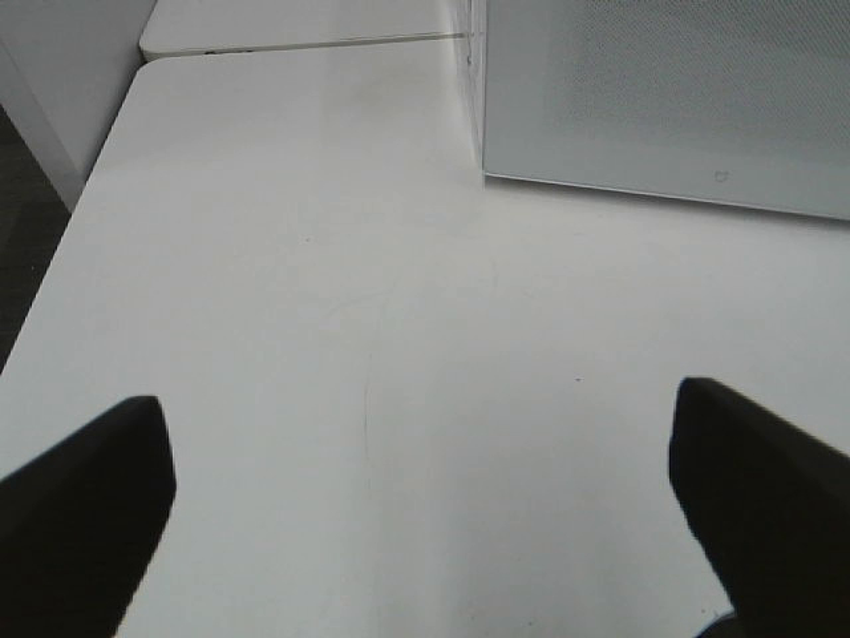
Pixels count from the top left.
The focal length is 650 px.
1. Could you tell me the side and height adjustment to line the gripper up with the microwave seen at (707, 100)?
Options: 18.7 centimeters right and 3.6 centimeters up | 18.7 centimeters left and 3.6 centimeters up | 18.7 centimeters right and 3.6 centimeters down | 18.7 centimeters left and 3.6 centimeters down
18.7 centimeters right and 3.6 centimeters up
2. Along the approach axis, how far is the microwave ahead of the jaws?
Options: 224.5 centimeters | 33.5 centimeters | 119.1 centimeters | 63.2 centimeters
33.5 centimeters
